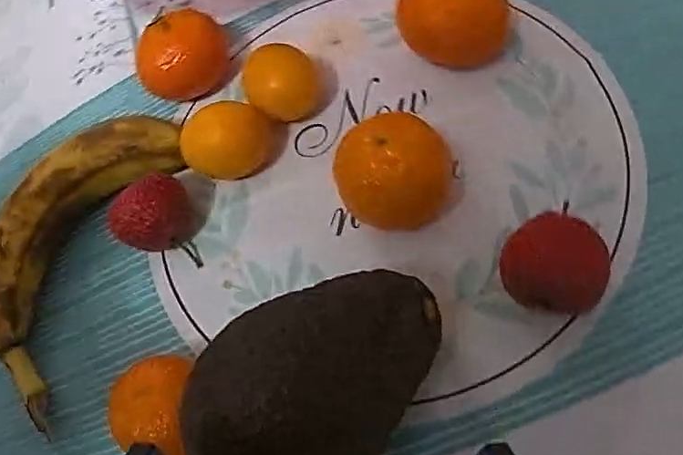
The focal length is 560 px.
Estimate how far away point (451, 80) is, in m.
0.211
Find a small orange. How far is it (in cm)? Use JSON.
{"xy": [451, 16], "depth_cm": 18.5}
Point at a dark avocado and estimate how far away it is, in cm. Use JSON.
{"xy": [294, 403], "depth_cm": 13.5}
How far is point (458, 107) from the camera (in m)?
0.207
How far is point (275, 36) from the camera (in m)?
0.249
